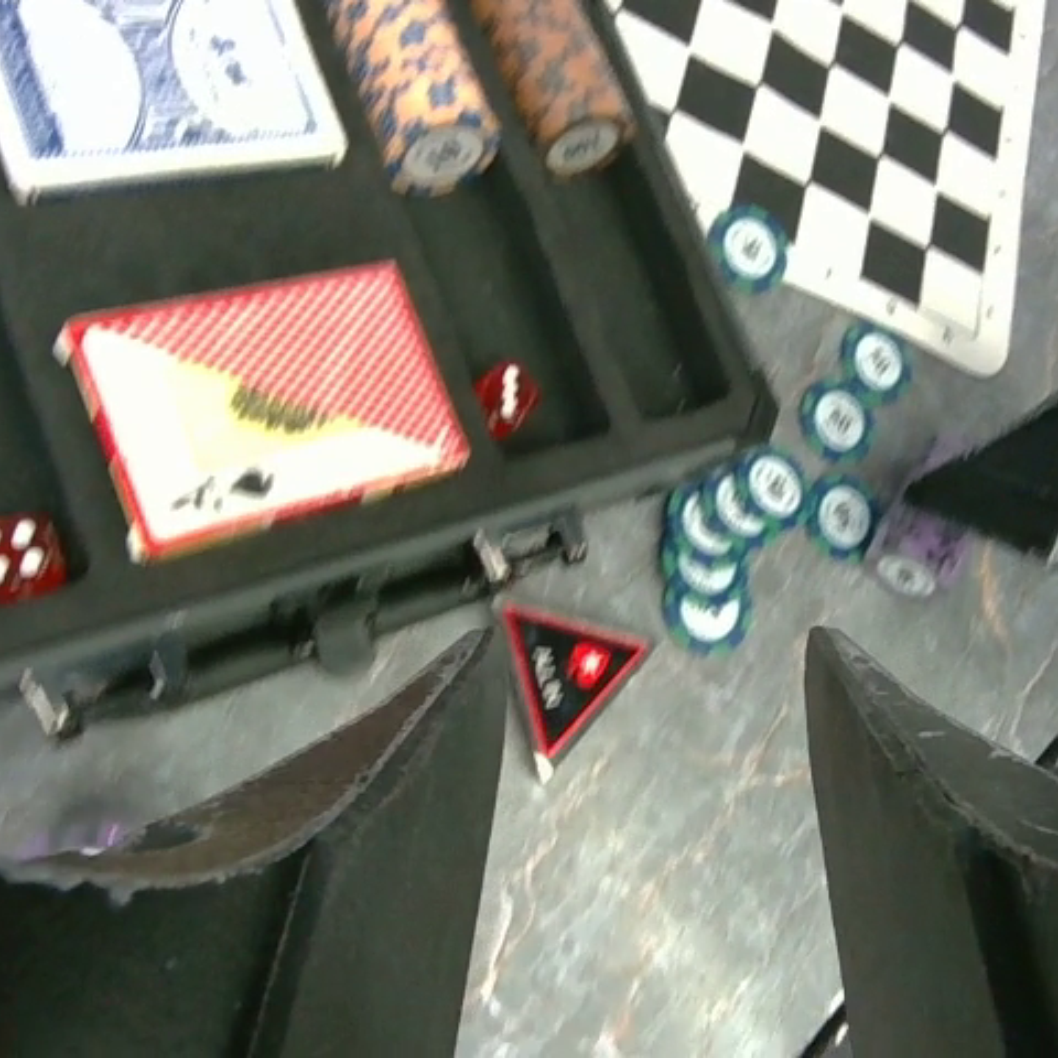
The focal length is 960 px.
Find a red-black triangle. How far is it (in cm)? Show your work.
Location: (578, 660)
Opposite edges: (540, 753), (576, 619)
Size in the image = sqrt((576 - 540)^2 + (753 - 619)^2) = 139 px
Physical size: about 5.0 cm
Depth = focal length * physical size / size in the image = 960 * 5.0 / 139 = 34.5 cm
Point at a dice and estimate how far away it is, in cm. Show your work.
Location: (12, 560)
Opposite edges: (5, 517), (25, 598)
Size in the image = sqrt((25 - 5)^2 + (598 - 517)^2) = 83 px
Physical size: about 2.2 cm
Depth = focal length * physical size / size in the image = 960 * 2.2 / 83 = 25.4 cm
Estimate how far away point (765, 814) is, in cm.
38.6
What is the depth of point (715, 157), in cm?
43.6
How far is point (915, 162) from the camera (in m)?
0.493
